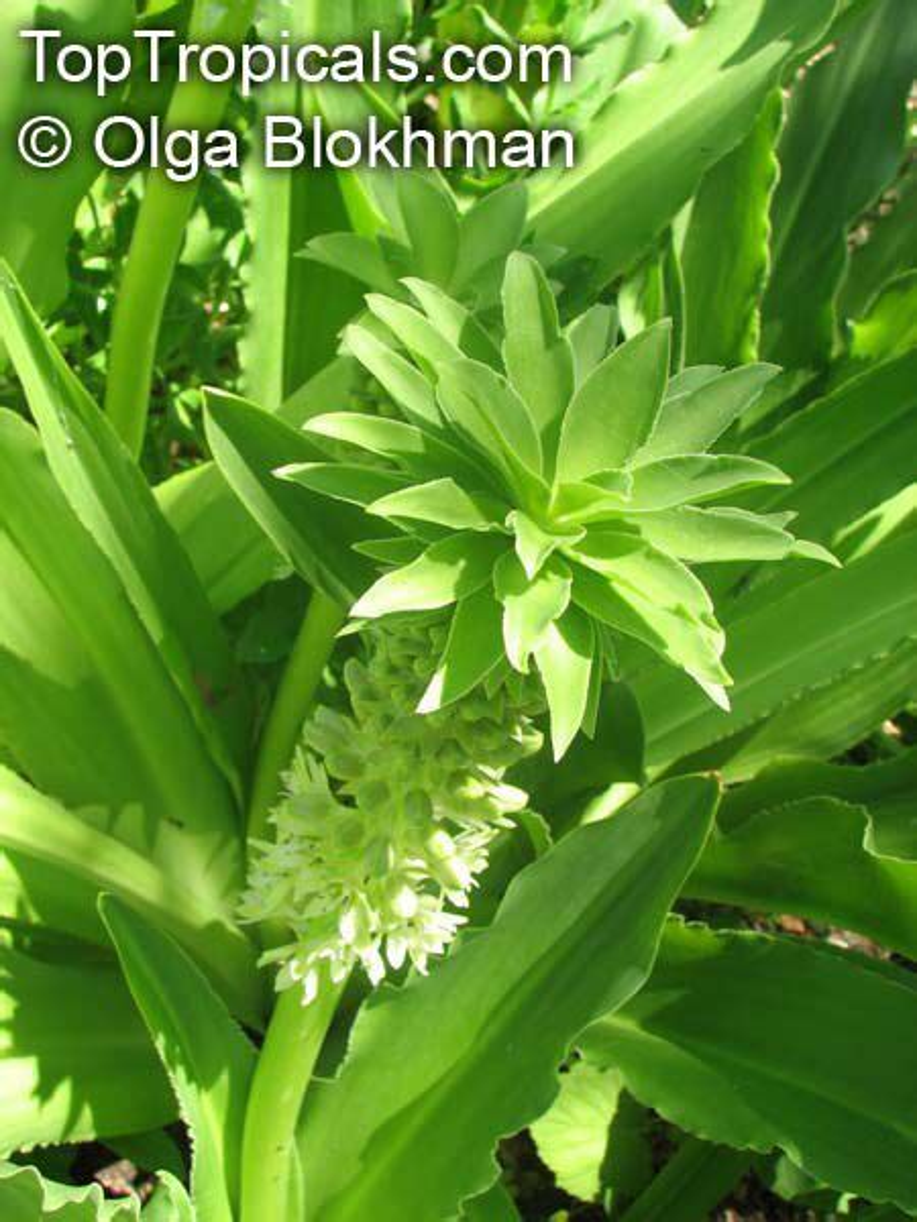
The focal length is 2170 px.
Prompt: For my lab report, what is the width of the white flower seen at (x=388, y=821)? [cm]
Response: The white flower seen at (x=388, y=821): about 6 cm.

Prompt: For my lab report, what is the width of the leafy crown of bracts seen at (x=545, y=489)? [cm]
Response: The leafy crown of bracts seen at (x=545, y=489): about 12 cm.

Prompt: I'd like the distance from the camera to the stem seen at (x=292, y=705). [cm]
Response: Close to 77 cm.

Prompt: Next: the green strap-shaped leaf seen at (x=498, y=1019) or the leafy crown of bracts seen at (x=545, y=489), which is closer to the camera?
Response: The leafy crown of bracts is closest.

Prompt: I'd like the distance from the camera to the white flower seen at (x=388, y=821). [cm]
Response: 58 cm.

